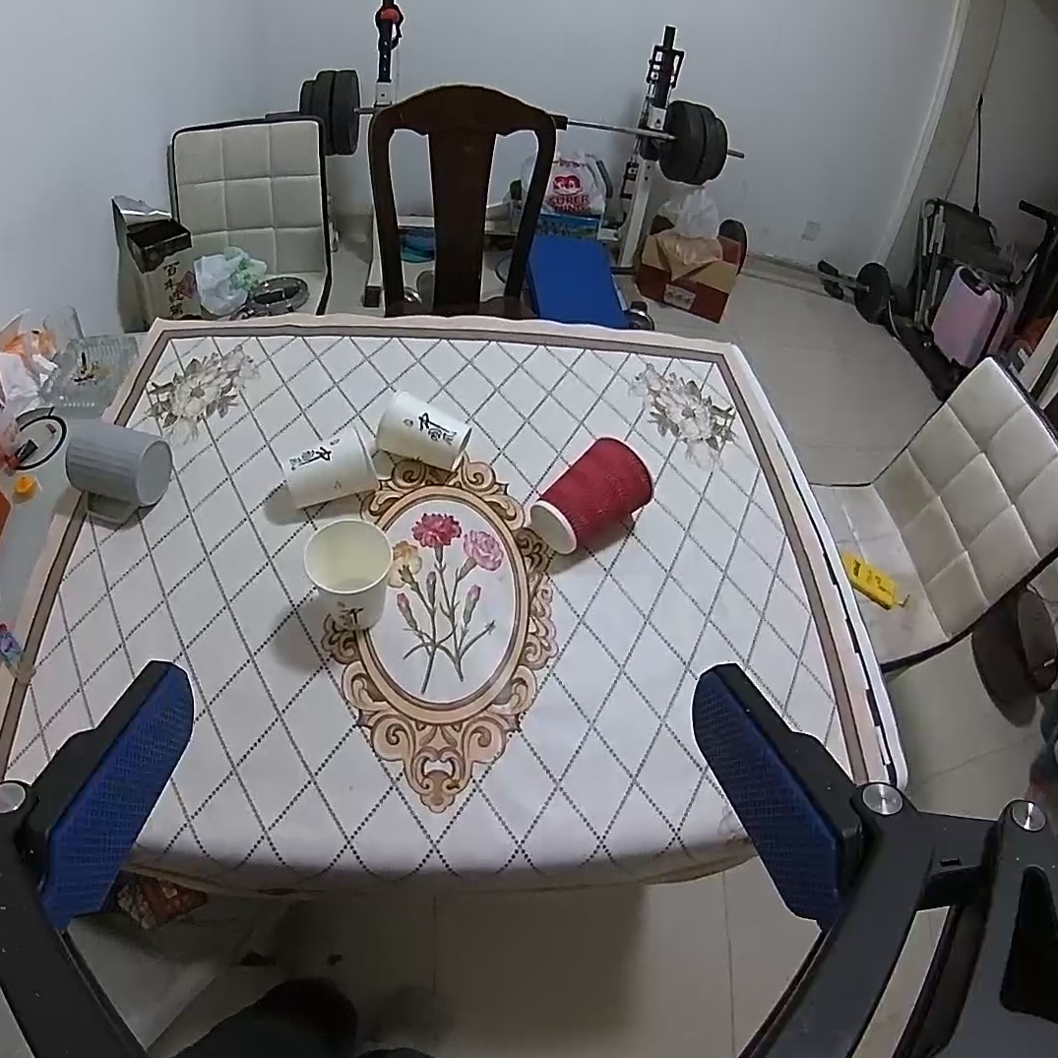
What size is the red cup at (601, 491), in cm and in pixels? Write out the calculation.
True span ≈ 12.6 cm
Edges: (548, 544), (637, 456)
Span in pixels = √((637 − 548)² + (544 − 456)²) = 125 px
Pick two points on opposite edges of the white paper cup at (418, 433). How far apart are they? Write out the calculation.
True span ≈ 9.3 cm
Edges: (382, 415), (461, 454)
Span in pixels = √((461 − 382)² + (454 − 415)²) = 88 px
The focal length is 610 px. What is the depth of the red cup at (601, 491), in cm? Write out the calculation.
Depth = focal length × true span / span in pixels = 610 × 12.6 / 125 = 61.5 cm
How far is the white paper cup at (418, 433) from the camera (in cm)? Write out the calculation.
Depth = focal length × true span / span in pixels = 610 × 9.3 / 88 = 64.5 cm
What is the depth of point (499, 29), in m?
1.773
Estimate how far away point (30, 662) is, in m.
0.493
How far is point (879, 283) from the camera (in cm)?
228.0
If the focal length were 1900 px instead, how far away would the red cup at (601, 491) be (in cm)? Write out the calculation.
Depth = focal length × true span / span in pixels = 1900 × 12.6 / 125 = 191.5 cm
